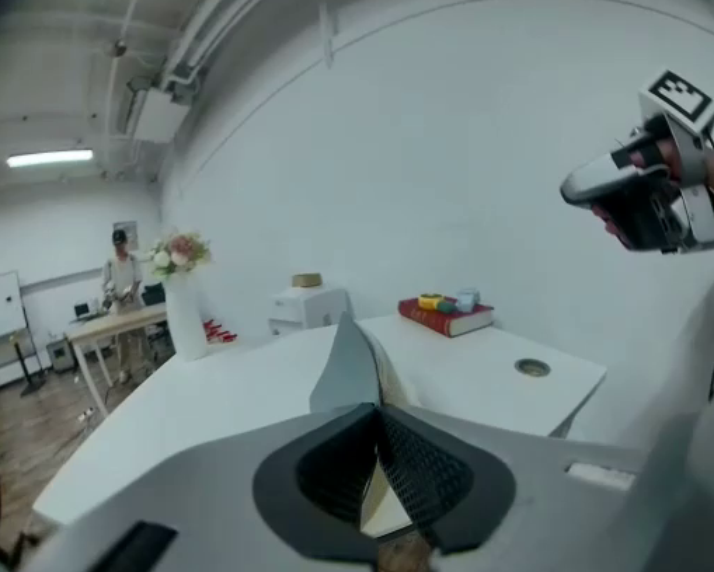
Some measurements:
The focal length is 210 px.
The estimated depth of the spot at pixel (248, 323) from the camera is 175.8 centimeters.
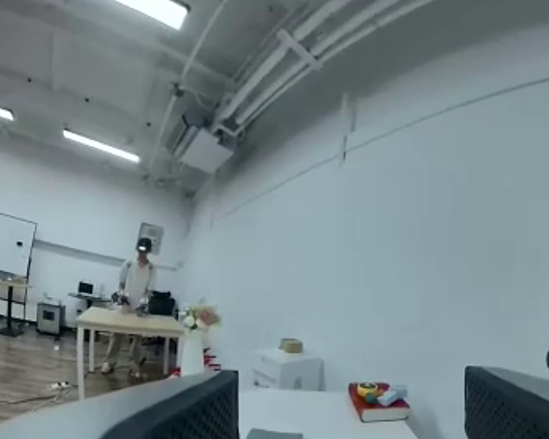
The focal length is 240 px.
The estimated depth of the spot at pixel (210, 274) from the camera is 334.8 centimeters.
